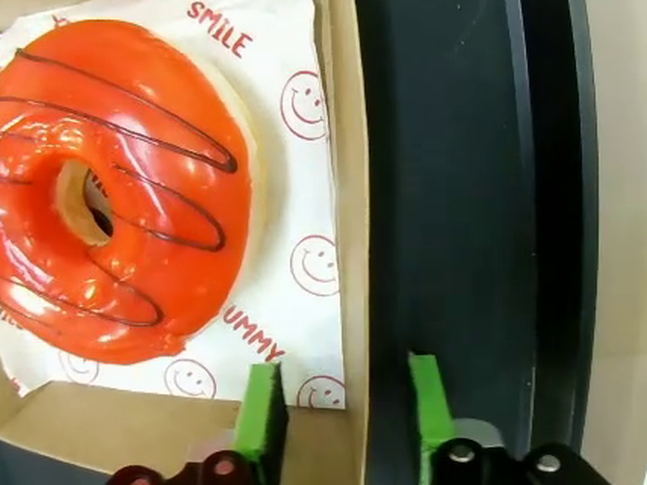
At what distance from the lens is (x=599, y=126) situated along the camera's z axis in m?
0.133

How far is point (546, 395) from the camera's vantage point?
151mm

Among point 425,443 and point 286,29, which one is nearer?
point 425,443

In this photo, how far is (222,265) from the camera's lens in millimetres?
127

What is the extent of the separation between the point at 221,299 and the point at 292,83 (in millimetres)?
58

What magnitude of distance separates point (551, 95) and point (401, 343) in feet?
0.268

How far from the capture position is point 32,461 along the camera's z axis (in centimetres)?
20.8

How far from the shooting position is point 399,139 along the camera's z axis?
145mm

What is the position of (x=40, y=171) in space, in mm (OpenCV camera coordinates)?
(-73, -18, 128)

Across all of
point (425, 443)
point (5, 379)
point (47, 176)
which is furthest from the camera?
point (5, 379)

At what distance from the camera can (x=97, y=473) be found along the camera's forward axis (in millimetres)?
199

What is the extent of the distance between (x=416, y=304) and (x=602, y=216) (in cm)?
5.9

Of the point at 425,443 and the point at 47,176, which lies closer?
the point at 425,443

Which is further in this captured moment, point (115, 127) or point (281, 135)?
point (281, 135)

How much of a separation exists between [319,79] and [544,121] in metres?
0.060

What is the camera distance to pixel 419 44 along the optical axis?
0.138m

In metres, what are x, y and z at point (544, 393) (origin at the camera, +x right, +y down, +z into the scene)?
(0.067, 0.045, 0.151)

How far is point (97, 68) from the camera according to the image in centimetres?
11.6

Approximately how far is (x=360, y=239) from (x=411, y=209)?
0.073 feet

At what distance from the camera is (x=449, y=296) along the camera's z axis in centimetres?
15.3

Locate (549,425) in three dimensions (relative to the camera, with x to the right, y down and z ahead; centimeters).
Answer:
(6.9, 5.5, 15.1)

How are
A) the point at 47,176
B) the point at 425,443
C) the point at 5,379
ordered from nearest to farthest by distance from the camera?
the point at 425,443 < the point at 47,176 < the point at 5,379

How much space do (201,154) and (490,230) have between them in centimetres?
8.0
